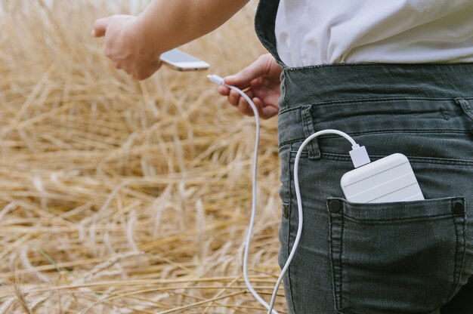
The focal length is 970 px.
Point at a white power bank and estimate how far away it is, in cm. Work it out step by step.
Position in the image: (382, 182)
Edge pixels: (341, 186), (416, 179)
Apparent size = sqrt((416 - 341)^2 + (186 - 179)^2) = 75 px
Actual size: about 7.7 cm
Distance from the camera = focal length * actual size / apparent size = 970 * 7.7 / 75 = 99.6 cm
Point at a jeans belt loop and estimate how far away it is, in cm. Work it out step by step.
Position in the image: (309, 132)
Edge pixels: (305, 107), (315, 158)
Apparent size = sqrt((315 - 305)^2 + (158 - 107)^2) = 52 px
Actual size: about 5.6 cm
Distance from the camera = focal length * actual size / apparent size = 970 * 5.6 / 52 = 104.5 cm
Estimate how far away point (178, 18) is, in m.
1.08
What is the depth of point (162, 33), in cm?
111.6
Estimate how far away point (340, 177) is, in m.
1.02
